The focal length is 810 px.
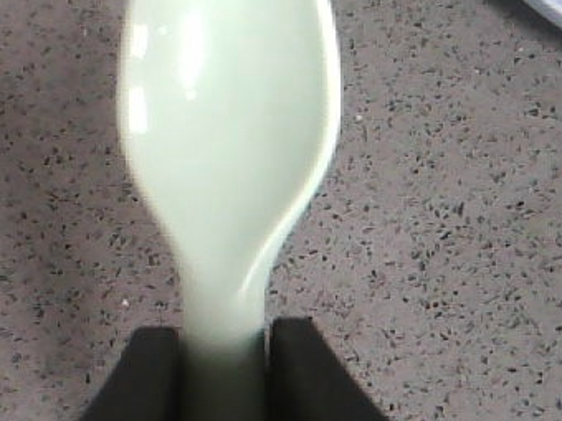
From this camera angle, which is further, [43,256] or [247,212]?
[43,256]

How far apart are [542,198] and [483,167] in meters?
0.022

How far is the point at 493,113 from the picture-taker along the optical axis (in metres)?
0.297

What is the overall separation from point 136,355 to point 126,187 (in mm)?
178

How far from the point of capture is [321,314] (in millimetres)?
271

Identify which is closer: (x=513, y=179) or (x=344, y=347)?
(x=344, y=347)

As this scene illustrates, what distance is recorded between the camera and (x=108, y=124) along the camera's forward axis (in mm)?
282

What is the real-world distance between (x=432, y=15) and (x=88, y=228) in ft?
0.487

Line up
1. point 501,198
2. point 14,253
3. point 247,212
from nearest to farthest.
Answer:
point 247,212
point 14,253
point 501,198

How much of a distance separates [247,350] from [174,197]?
0.082ft

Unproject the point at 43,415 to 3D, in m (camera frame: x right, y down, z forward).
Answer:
(-0.074, 0.064, 0.252)

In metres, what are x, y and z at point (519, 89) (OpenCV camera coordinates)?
(0.085, -0.044, 0.300)

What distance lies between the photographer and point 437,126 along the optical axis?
29.4cm

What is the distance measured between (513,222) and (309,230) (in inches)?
2.73

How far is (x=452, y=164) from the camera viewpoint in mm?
290

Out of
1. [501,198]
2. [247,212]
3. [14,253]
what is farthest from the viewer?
[501,198]

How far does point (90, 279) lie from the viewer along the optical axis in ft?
0.873

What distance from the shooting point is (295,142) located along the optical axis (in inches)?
4.66

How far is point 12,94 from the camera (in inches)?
11.12

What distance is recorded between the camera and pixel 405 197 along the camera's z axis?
0.285 meters

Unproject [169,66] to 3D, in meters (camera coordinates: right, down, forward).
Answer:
(-0.017, -0.021, 0.120)

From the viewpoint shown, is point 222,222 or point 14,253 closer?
point 222,222

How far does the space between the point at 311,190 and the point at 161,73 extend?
0.094ft
